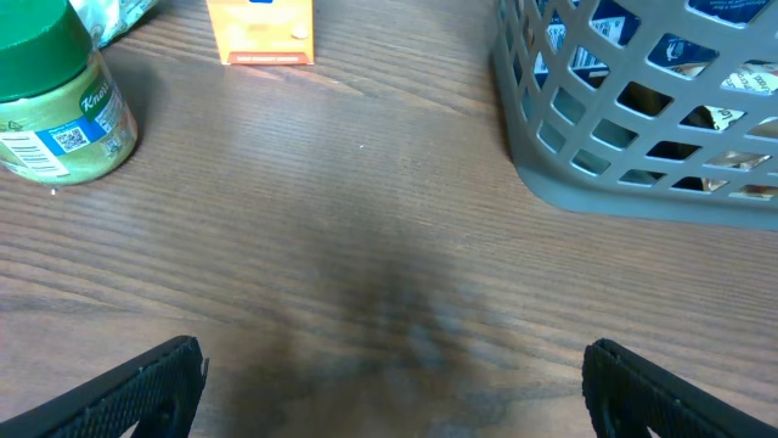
Prompt: I need the offset from my fingertips to the orange Redoxon box at x=263, y=28 along my own left/right, up/down and forward/back axes.
Options: 0.089 m left, 0.071 m up, 0.230 m forward | 0.089 m right, 0.071 m up, 0.230 m forward | 0.089 m right, 0.071 m down, 0.230 m forward | 0.089 m left, 0.071 m down, 0.230 m forward
Response: 0.089 m left, 0.071 m up, 0.230 m forward

Prompt: Determine how far the end effector tips are from the green-lidded jar at x=68, y=129.
Options: 1.927 m | 0.906 m | 0.200 m | 0.426 m
Response: 0.200 m

